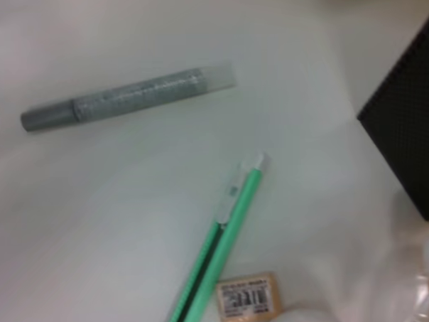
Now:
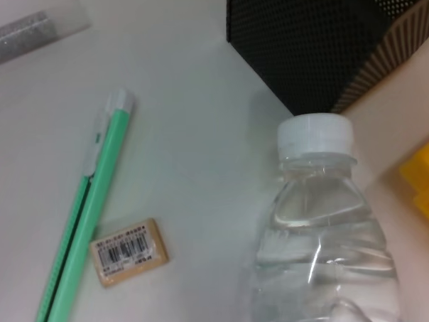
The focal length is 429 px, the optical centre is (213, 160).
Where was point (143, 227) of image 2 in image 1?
[264, 281]
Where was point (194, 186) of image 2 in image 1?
[311, 249]
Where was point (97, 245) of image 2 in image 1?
[222, 287]
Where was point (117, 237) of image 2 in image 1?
[241, 285]
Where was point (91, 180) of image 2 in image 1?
[223, 227]
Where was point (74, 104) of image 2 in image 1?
[213, 154]
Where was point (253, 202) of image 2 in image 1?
[363, 275]
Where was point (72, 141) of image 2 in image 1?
[207, 187]
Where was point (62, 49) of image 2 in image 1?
[208, 102]
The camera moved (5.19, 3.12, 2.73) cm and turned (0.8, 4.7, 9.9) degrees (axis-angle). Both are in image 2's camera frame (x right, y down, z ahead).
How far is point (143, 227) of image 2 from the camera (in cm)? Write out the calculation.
Match in image 1: (264, 281)
Lens distortion: small
With the camera's turn undone = (264, 281) rotated by (-0.8, -4.7, -9.9) degrees = (249, 279)
Disparity in x = 249 - 143 = 106 px
Pixels from centre = 249 - 213 = 36 px
Depth = (focal length · move right - pixels from centre · move ahead) / disparity = (429 · 5.19 - 36 · 2.73) / 106 = (2226.51 - 98.28) / 106 = 2128.23 / 106 = 20.1 cm
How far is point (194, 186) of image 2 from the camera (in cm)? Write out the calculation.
Match in image 1: (311, 249)
Lens distortion: small
With the camera's turn undone = (311, 249) rotated by (-0.8, -4.7, -9.9) degrees = (289, 239)
Disparity in x = 289 - 194 = 95 px
Pixels from centre = 289 - 213 = 76 px
Depth = (focal length · move right - pixels from centre · move ahead) / disparity = (429 · 5.19 - 76 · 2.73) / 95 = (2226.51 - 207.48) / 95 = 2019.03 / 95 = 21.3 cm
